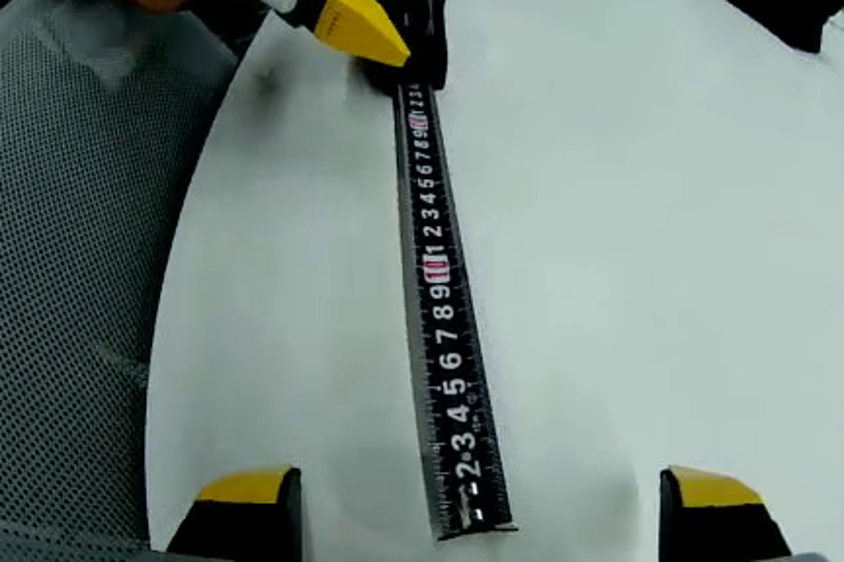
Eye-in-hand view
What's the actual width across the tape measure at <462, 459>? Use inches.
1.0 in, roughly.
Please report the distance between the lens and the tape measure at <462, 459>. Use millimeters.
Its depth is about 128 mm.
